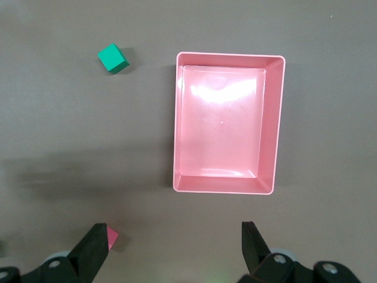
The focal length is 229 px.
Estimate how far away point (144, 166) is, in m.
0.643
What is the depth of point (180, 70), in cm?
57.6
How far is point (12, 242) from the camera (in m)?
0.685
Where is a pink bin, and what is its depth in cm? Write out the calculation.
Location: (278, 123)
Edges: (226, 192), (231, 54)
Span in pixels = √((231 - 226)² + (192 - 54)²) = 138 px
Real span ≈ 32.6 cm
Depth = focal length × real span / span in pixels = 229 × 32.6 / 138 = 54.1 cm
